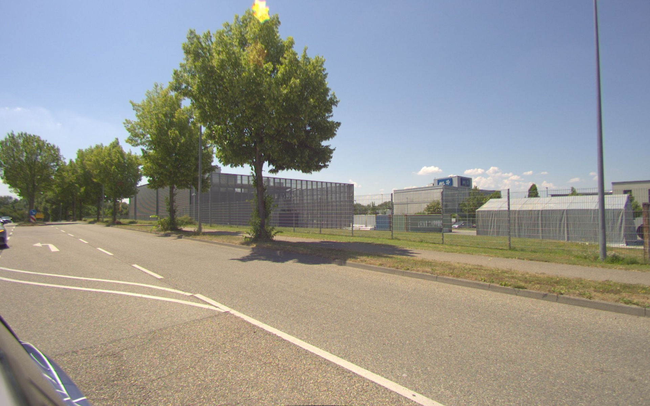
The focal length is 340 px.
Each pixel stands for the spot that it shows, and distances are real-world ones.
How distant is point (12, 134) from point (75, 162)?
23.0ft

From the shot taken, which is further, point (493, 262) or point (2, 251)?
point (2, 251)

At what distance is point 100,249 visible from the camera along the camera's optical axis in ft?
46.1

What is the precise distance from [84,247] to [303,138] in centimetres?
1122

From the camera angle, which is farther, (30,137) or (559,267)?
(30,137)

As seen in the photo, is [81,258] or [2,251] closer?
[81,258]

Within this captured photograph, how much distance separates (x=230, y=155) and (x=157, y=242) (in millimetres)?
6588

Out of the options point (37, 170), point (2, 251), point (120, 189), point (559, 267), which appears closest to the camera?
point (559, 267)

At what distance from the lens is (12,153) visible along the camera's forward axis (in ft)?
131

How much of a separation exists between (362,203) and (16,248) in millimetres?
15713

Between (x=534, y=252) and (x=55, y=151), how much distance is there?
52.8 metres

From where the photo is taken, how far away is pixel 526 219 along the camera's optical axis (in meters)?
33.0

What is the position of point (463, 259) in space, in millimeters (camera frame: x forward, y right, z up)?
(9419, 3997, -1570)

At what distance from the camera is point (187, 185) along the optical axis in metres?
21.7

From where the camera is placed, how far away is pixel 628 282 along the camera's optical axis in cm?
611

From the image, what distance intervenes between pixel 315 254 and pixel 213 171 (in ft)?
50.1

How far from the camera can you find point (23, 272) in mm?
8501

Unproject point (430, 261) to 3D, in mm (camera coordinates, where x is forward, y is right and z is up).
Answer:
(8619, 2824, -1474)

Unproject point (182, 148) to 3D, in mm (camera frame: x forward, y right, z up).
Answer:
(19226, -7835, 2945)

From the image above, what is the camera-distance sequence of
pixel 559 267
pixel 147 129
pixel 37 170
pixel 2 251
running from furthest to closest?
pixel 37 170 > pixel 147 129 > pixel 2 251 > pixel 559 267

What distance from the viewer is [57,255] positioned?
39.0 ft

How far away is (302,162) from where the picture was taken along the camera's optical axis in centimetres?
1223

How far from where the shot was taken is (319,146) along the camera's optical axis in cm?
1293
